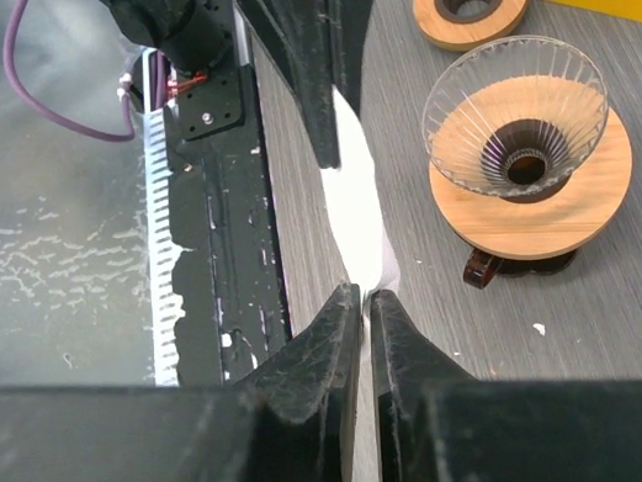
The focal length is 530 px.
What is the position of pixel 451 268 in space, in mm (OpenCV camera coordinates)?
(103, 21, 410)

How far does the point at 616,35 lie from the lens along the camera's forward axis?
412 mm

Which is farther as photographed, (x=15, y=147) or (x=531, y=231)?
(x=15, y=147)

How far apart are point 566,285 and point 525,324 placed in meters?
0.041

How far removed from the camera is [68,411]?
0.116ft

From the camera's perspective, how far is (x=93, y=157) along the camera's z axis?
0.595 meters

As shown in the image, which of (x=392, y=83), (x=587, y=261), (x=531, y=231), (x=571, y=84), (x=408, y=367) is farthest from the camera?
(x=392, y=83)

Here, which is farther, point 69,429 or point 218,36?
point 218,36

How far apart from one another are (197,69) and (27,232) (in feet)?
0.829

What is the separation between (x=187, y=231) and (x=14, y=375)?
0.223m

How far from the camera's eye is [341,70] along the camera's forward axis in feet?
0.551

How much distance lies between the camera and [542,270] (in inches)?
14.94

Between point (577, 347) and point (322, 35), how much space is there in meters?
0.300

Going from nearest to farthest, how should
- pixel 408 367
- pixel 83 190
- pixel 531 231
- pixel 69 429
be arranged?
pixel 69 429 < pixel 408 367 < pixel 531 231 < pixel 83 190

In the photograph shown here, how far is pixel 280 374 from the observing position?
0.087 meters

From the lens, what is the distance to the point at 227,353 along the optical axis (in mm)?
464

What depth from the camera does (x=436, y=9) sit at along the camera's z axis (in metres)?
0.458

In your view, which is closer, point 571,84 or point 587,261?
point 571,84

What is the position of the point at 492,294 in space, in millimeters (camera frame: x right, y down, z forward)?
(130, 40, 392)

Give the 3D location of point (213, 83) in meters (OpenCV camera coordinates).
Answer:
(-0.107, -0.160, 0.551)

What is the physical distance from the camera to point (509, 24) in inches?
16.79

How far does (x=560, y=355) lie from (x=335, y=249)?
7.68 inches

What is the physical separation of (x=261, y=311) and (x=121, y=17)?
0.902 feet
